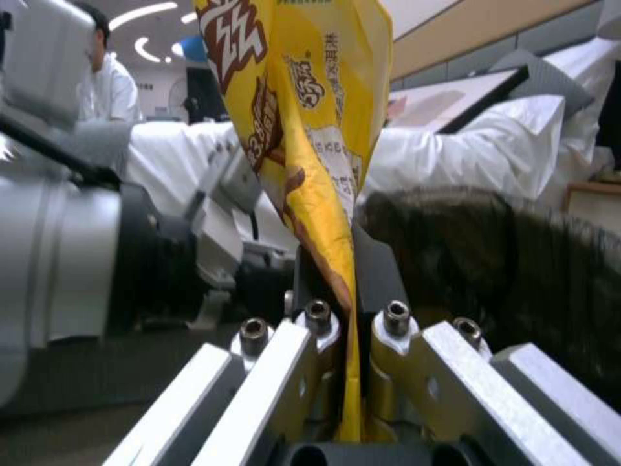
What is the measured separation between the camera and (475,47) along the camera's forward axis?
158.4cm

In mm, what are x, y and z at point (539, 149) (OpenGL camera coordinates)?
(580, 158, -789)

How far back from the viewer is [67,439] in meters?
0.68

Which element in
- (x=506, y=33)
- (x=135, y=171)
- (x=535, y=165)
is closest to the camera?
(x=135, y=171)

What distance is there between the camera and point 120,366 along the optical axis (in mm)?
704

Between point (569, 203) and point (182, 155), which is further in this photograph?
point (569, 203)

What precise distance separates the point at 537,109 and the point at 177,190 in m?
0.90

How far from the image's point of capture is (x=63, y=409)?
2.321ft

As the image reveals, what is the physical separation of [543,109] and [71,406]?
4.190ft

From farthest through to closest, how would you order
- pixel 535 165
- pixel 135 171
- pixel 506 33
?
pixel 506 33 > pixel 535 165 > pixel 135 171

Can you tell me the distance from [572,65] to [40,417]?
5.556ft

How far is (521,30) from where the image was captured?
1349 millimetres

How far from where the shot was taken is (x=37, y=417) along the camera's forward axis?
0.72m

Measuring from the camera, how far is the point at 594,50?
1.01 metres

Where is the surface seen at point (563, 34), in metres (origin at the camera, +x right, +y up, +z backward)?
(0.965, 0.568, -1.192)

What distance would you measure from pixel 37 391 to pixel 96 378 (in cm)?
11.6

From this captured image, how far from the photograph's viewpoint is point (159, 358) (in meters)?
0.72

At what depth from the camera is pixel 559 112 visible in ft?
2.62

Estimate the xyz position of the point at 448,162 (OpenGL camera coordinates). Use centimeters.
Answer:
(35.1, 13.3, -80.0)

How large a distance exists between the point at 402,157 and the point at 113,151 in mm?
611

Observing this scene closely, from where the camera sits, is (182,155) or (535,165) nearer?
(182,155)

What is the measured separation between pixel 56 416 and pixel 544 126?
1297 mm

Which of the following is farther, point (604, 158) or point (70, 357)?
point (604, 158)
